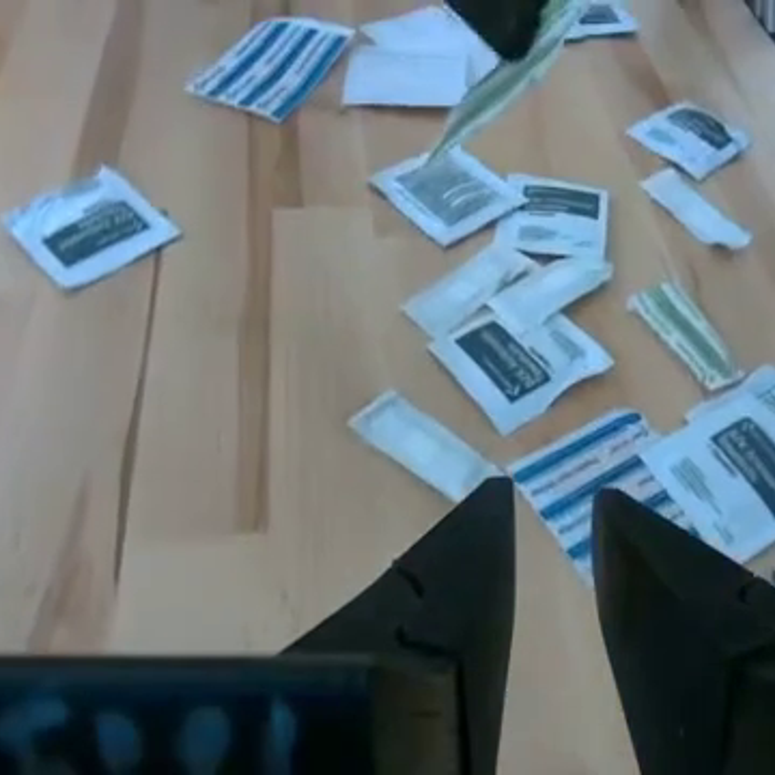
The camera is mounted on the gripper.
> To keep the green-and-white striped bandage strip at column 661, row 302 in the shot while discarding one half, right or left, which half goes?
left
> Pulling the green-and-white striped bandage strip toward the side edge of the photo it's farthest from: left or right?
left
